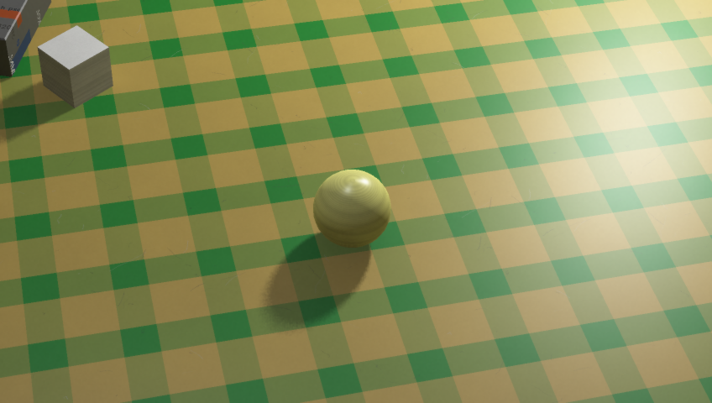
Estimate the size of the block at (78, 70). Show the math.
Real size: about 3.9 cm
Opposite edges: (59, 35), (93, 96)
Apparent size = sqrt((93 - 59)^2 + (96 - 35)^2) = 70 px
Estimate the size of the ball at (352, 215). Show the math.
Real size: about 3.9 cm
Opposite edges: (352, 170), (352, 247)
Apparent size = 247 - 170 = 77 px
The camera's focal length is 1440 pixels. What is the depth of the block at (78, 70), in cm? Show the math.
Depth = focal length * real size / apparent size = 1440 * 3.9 / 70 = 80.2 cm
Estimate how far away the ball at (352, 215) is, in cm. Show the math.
Depth = focal length * real size / apparent size = 1440 * 3.9 / 77 = 72.9 cm
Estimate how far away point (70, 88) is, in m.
0.807
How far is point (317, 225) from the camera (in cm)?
73.2
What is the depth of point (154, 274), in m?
0.726
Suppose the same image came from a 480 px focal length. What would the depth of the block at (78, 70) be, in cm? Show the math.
Depth = focal length * real size / apparent size = 480 * 3.9 / 70 = 26.7 cm
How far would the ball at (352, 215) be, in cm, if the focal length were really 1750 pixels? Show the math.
Depth = focal length * real size / apparent size = 1750 * 3.9 / 77 = 88.6 cm
